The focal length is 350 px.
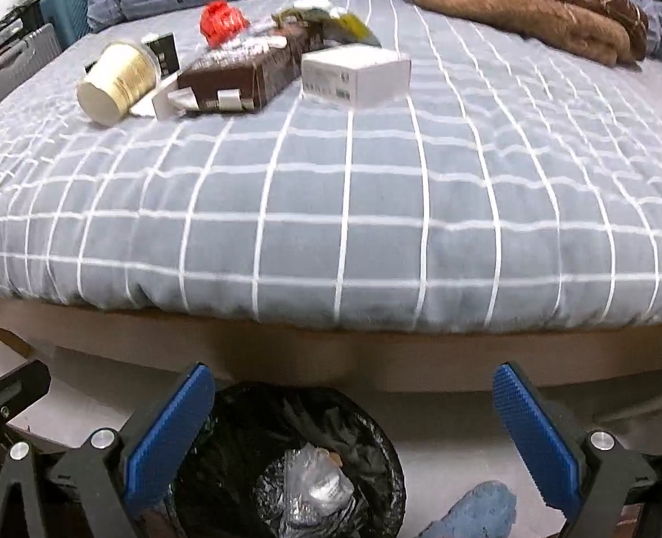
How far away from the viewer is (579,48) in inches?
16.91

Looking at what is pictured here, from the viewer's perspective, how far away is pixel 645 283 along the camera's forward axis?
0.585ft

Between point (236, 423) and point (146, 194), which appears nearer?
point (146, 194)

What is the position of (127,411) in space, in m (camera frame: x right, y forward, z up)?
(-0.460, 0.632, -0.312)

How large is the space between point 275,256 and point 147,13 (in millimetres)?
1074

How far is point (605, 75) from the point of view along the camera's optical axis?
0.375m

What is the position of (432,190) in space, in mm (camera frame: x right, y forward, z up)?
(64, 210, 50)

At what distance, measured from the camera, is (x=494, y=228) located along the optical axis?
0.199m

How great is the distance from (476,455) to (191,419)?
0.638m

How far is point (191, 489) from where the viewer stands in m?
0.348

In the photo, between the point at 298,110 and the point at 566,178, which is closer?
the point at 566,178

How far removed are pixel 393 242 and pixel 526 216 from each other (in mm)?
93

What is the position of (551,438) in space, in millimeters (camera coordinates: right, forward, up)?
(53, 65, -42)

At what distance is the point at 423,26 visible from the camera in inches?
18.36

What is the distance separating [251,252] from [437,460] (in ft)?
1.846

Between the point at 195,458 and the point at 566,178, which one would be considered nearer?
the point at 566,178

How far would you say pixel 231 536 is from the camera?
36.1 cm

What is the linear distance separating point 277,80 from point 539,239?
0.255 meters

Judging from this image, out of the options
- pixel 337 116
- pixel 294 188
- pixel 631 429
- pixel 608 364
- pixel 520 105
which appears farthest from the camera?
pixel 631 429

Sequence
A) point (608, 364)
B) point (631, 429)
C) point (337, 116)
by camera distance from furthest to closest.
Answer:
1. point (631, 429)
2. point (608, 364)
3. point (337, 116)

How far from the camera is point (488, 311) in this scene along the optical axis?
0.665 feet

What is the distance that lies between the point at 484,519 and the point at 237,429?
436mm

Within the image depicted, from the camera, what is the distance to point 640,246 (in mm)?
183
